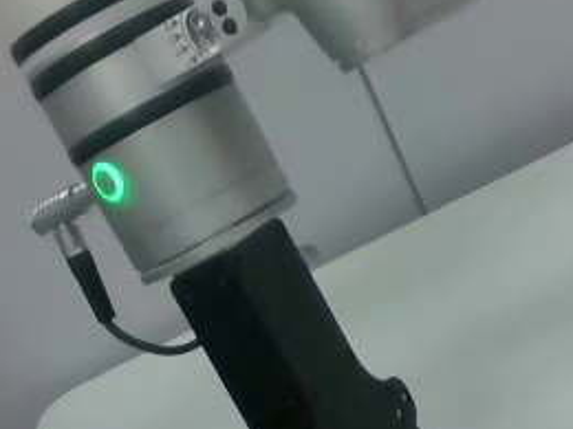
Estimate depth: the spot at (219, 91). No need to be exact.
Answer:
~15 inches
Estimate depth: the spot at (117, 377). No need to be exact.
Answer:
~31 inches
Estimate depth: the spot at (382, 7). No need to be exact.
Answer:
~15 inches
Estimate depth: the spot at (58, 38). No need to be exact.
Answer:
~15 inches
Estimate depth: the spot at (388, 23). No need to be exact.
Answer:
~15 inches
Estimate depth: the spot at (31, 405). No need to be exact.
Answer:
~33 inches
